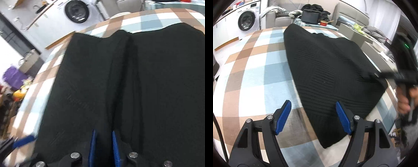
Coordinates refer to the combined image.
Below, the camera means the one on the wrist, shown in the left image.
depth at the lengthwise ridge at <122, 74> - 16.3 centimetres
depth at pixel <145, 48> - 19.4 centimetres
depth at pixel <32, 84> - 46.8 centimetres
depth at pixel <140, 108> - 13.1 centimetres
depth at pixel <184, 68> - 14.1 centimetres
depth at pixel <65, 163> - 5.6 centimetres
